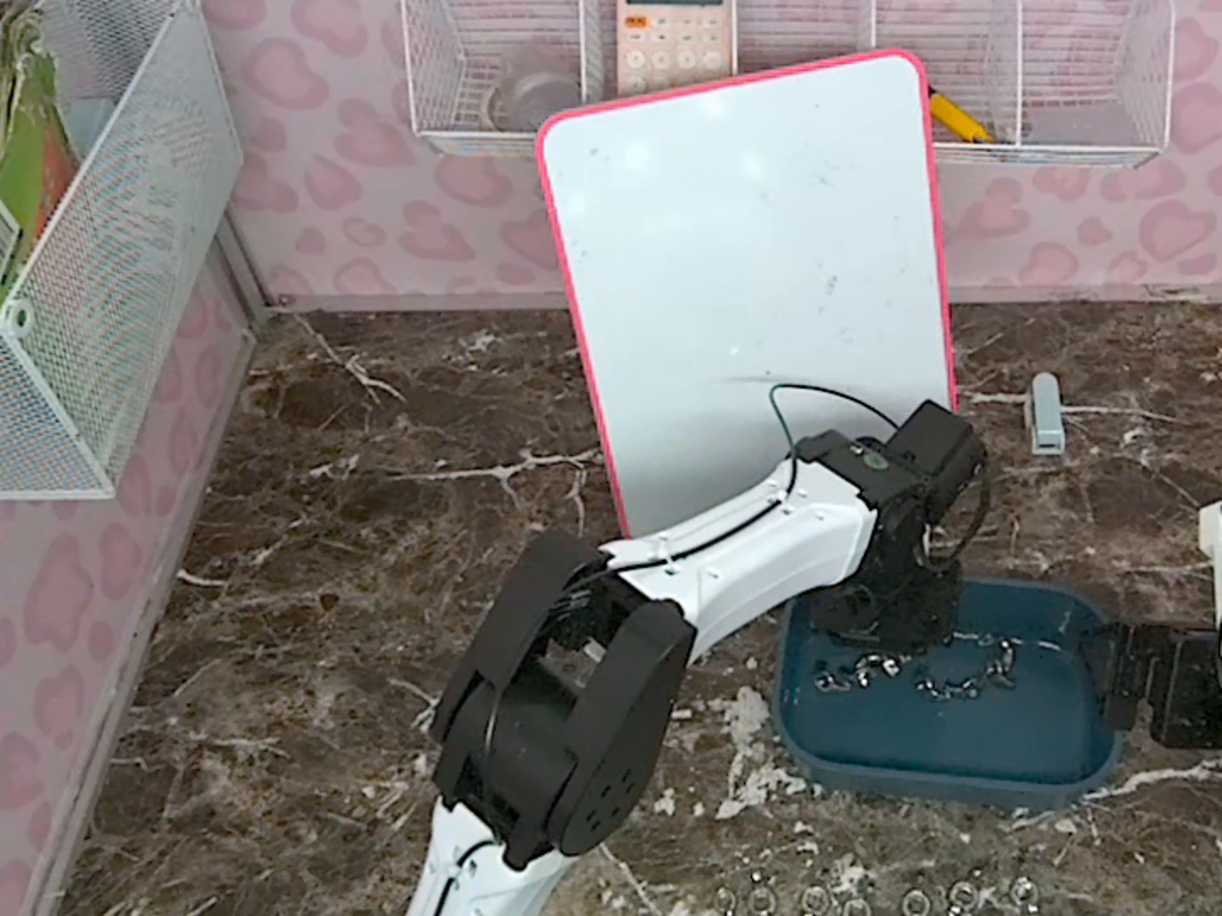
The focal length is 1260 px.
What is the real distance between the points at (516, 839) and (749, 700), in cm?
40.0
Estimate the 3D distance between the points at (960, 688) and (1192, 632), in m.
0.278
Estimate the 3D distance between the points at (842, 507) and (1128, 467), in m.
0.486
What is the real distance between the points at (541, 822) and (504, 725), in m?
0.047
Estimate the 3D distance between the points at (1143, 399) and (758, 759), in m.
0.489
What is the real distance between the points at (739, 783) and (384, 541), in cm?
37.3
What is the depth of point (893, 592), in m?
0.844
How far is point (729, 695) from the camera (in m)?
0.966
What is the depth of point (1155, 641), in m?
0.721
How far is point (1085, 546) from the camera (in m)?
1.051
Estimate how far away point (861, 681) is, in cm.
96.4
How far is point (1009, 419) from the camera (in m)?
1.139
